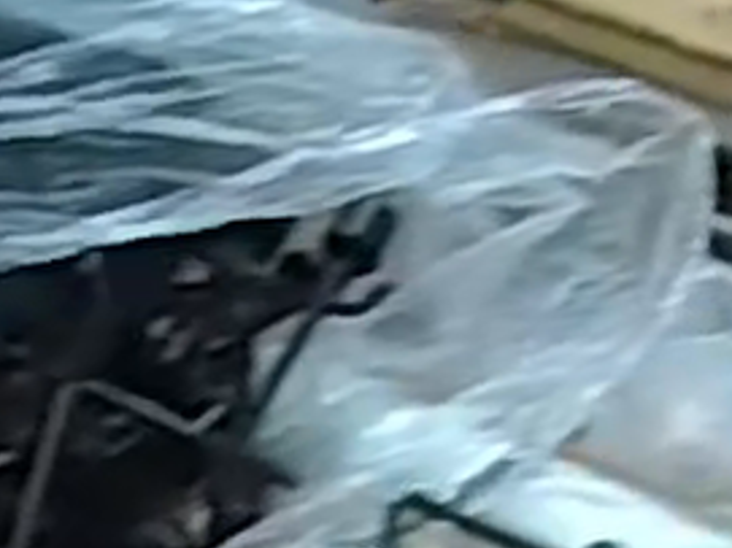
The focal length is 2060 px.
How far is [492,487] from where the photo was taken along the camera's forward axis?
16.96 inches

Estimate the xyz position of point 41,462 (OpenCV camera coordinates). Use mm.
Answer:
(-66, 39, 429)

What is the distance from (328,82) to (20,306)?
85 millimetres

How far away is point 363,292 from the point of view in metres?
0.499

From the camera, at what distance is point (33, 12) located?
1.423ft

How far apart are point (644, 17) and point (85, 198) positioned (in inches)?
14.28

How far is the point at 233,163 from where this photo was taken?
0.424 m

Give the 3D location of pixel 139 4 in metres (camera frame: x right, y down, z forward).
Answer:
(-0.048, -0.058, 0.443)

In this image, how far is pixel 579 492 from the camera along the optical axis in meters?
0.430

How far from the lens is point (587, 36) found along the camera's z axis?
0.765m

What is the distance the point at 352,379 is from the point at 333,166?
0.078 meters

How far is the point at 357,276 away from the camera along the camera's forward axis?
1.613 feet

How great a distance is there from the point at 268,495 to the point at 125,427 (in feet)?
0.118

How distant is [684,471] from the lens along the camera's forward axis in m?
0.647

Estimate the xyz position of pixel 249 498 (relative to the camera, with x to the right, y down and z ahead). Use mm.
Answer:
(-25, 48, 447)

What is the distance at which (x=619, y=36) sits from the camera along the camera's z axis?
749 millimetres
